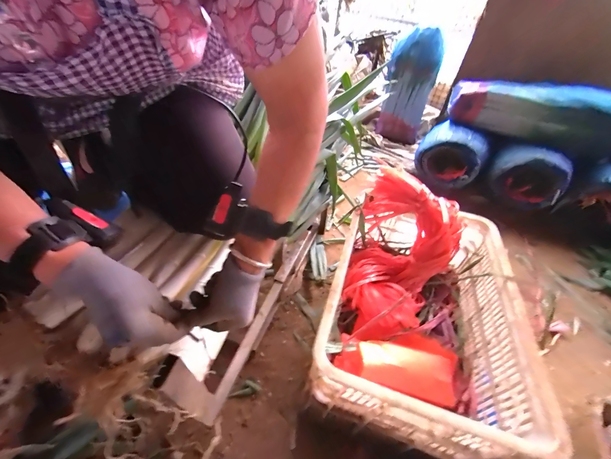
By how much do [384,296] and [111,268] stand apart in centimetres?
53.0

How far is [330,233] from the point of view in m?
1.016

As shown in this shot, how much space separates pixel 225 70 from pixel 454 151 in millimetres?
1090

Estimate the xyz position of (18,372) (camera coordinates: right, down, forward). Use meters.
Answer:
(-0.625, 0.312, 0.562)

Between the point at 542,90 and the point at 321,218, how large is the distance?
1.100 meters

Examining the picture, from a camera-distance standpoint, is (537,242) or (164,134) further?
(537,242)

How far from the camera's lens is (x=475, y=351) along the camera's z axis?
1.826 feet

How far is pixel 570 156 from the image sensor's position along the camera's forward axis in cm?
107.6

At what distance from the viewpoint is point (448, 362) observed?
0.560 m

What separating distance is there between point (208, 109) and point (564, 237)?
1.476 metres

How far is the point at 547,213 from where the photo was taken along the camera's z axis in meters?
1.167

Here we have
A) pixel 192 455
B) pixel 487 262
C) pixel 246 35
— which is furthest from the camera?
pixel 487 262

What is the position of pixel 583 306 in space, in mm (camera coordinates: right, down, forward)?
(930, 259, 865)

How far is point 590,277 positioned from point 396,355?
94.6 centimetres

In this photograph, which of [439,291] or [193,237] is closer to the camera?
[193,237]

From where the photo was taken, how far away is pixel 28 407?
0.522m

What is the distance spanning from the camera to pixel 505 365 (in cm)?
46.9

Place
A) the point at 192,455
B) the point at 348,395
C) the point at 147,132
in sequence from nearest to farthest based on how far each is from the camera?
the point at 147,132
the point at 348,395
the point at 192,455

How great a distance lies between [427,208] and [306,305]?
44.0 cm

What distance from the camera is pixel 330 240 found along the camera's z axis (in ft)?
3.112

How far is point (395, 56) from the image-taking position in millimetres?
1560

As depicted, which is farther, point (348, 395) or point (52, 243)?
point (348, 395)

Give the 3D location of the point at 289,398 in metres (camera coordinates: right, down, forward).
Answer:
(-0.038, 0.395, 0.605)
